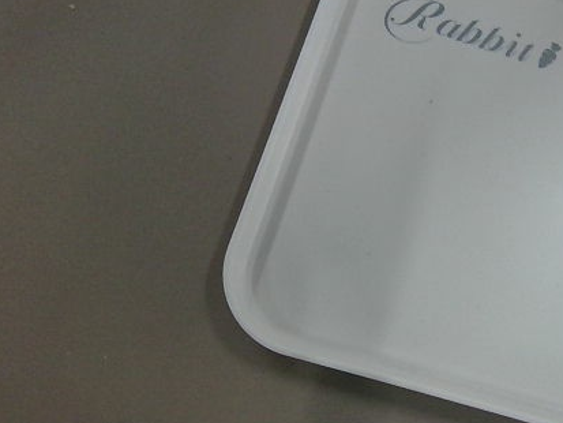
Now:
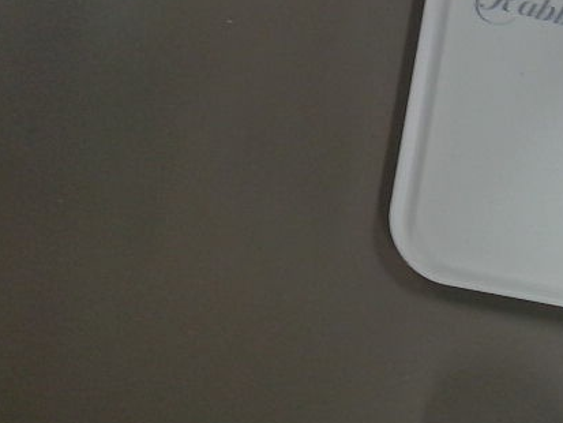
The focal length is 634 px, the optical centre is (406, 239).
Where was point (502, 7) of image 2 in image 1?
[417, 24]
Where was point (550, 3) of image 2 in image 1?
[476, 25]
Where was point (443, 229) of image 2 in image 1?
[304, 280]
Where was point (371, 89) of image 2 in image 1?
[240, 100]
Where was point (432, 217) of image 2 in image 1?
[293, 263]
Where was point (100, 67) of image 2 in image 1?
out of view
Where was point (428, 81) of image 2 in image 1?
[312, 97]
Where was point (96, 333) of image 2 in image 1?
out of view
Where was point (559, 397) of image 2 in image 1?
out of view
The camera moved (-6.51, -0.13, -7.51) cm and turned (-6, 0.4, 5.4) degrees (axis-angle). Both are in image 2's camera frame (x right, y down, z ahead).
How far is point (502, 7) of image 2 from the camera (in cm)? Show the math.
Same point in image 1: (417, 24)
Lens distortion: small
Corrected for the turn = (417, 24) rotated by (6, -0.4, -5.4) degrees = (389, -53)
Disparity in x = 389 - 502 = -113 px
Pixels from centre = 389 - 406 = -17 px
Depth = (focal length * move right - pixels from centre * move ahead) / disparity = (634 * (-6.51) - (-17) * (-7.51)) / (-113) = (-4127.34 - 127.67) / (-113) = -4255.01 / (-113) = 37.7 cm
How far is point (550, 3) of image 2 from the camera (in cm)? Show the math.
Same point in image 1: (476, 25)
Lens distortion: small
Corrected for the turn = (476, 25) rotated by (6, -0.4, -5.4) degrees = (450, -57)
Disparity in x = 450 - 550 = -100 px
Pixels from centre = 450 - 406 = 44 px
Depth = (focal length * move right - pixels from centre * move ahead) / disparity = (634 * (-6.51) - 44 * (-7.51)) / (-100) = (-4127.34 - (-330.44)) / (-100) = -3796.9 / (-100) = 38.0 cm
